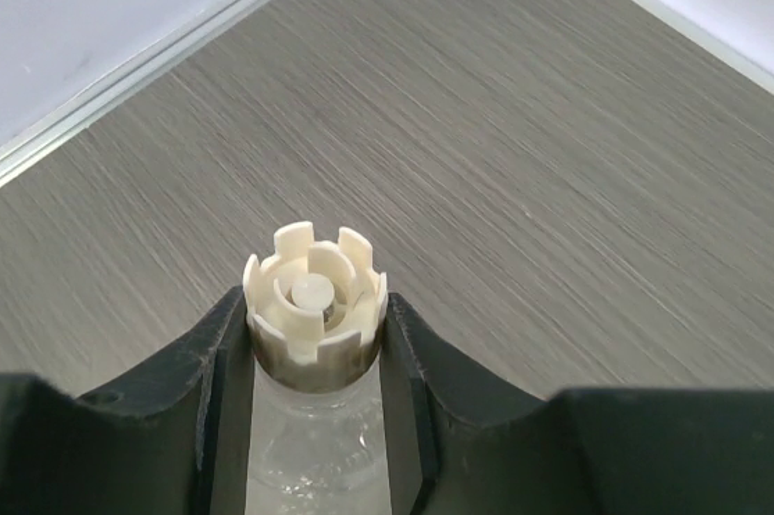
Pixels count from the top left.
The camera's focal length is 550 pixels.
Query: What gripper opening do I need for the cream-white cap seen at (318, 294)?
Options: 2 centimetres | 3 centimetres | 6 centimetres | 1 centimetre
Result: 3 centimetres
